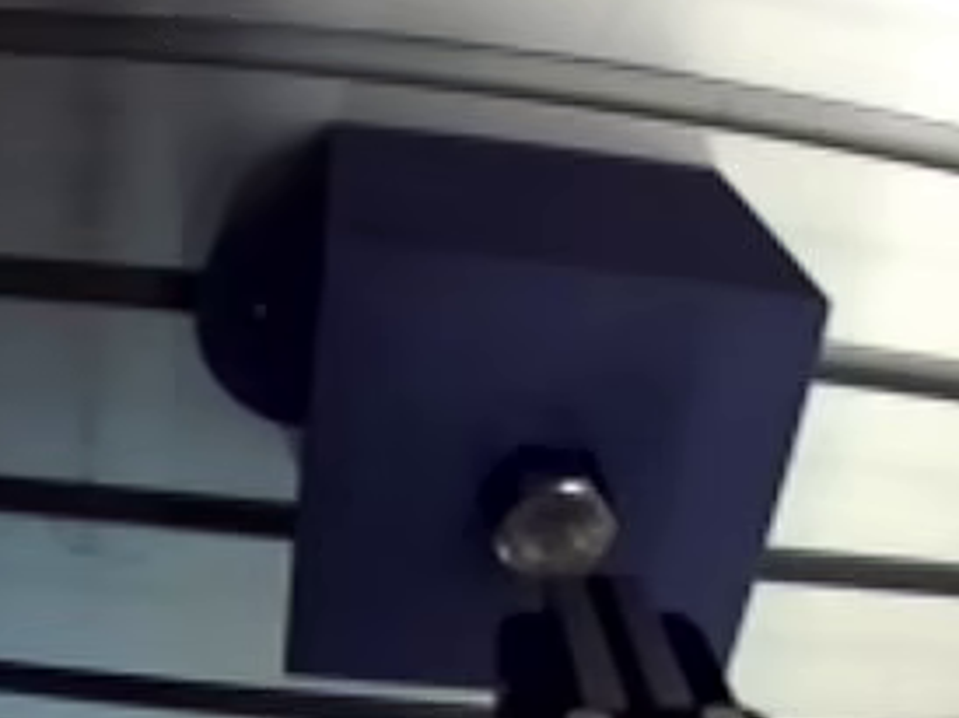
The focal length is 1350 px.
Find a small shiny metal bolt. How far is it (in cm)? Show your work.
Location: (558, 530)
Opposite edges: (495, 528), (617, 528)
Size in pixels = 617 - 495 = 122 px
True size ≈ 1.8 cm
Distance = focal length × true size / size in pixels = 1350 × 1.8 / 122 = 19.9 cm
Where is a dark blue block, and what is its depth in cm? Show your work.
Location: (572, 306)
Opposite edges: (309, 404), (796, 419)
Size in pixels = √((796 - 309)² + (419 - 404)²) = 487 px
True size ≈ 7.3 cm
Distance = focal length × true size / size in pixels = 1350 × 7.3 / 487 = 20.2 cm
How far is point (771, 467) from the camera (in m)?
0.20
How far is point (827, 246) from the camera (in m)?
0.26
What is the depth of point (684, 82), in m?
0.24
